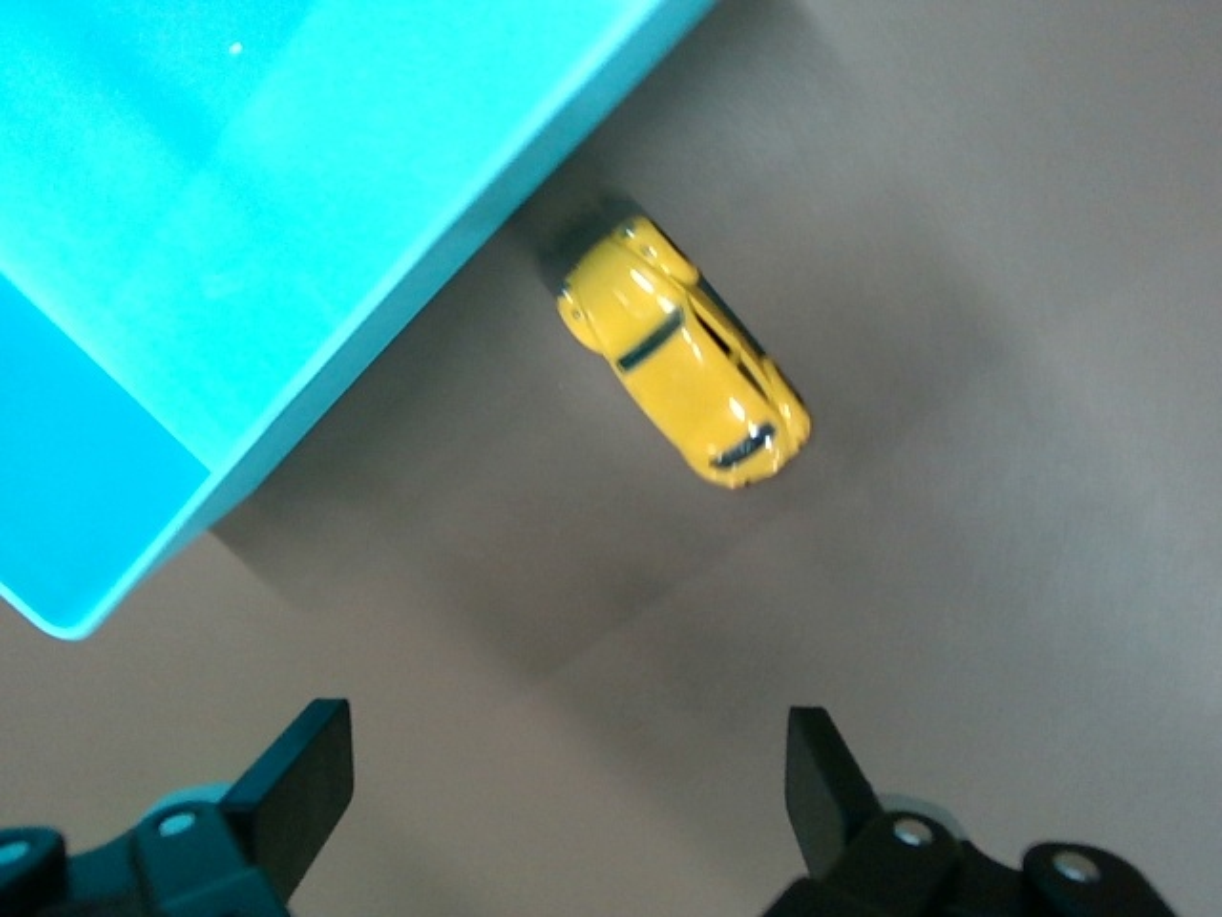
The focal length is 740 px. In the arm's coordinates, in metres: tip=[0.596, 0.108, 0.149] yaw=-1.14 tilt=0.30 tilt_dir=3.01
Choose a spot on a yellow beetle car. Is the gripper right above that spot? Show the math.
Yellow beetle car: pixel (634, 300)
Spot straight below the gripper: (652, 491)
Gap right in the image ≈ -0.003 m
Gap up in the image ≈ 0.082 m
Image right, in the arm's axes = (cos(yaw), sin(yaw)) = (cos(-1.14), sin(-1.14)) = (0.418, -0.909)
Image up, in the arm's axes = (-sin(yaw), cos(yaw)) = (0.909, 0.418)
Move = gap right × image right + gap up × image up = -0.003 × (0.418, -0.909) + 0.082 × (0.909, 0.418) = (0.073, 0.037) m
Target = tip + move = (0.596, 0.108) + (0.073, 0.037) = (0.669, 0.145) m
Length of the move = √(0.073² + 0.037²) = 0.082 m
Lined up (within 0.02 m)? 0.082 ≥ 0.02, so no
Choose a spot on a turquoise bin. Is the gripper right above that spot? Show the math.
Turquoise bin: pixel (231, 170)
Spot straight below the gripper: (652, 491)
Gap right in the image ≈ -0.164 m
Gap up in the image ≈ 0.129 m
Image right, in the arm's axes = (cos(yaw), sin(yaw)) = (cos(-1.14), sin(-1.14)) = (0.418, -0.909)
Image up, in the arm's axes = (-sin(yaw), cos(yaw)) = (0.909, 0.418)
Move = gap right × image right + gap up × image up = -0.164 × (0.418, -0.909) + 0.129 × (0.909, 0.418) = (0.049, 0.203) m
Target = tip + move = (0.596, 0.108) + (0.049, 0.203) = (0.645, 0.311) m
Length of the move = √(0.049² + 0.203²) = 0.209 m
Lined up (within 0.02 m)? 0.209 ≥ 0.02, so no
